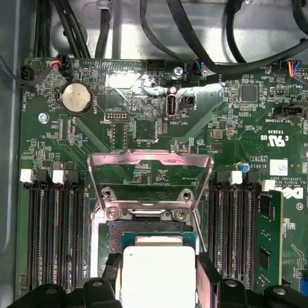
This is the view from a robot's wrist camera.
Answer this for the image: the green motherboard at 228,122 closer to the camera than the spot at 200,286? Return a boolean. false
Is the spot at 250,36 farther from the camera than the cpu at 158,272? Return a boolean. true
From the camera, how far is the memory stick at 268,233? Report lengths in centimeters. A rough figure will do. That's 16 cm.
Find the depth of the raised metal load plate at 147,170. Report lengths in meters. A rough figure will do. It's about 0.18 m away.
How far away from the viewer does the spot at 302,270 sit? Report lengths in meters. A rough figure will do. It's about 0.18 m away.
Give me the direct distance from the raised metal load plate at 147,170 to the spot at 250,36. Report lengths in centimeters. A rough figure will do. Best guess: 13 cm.
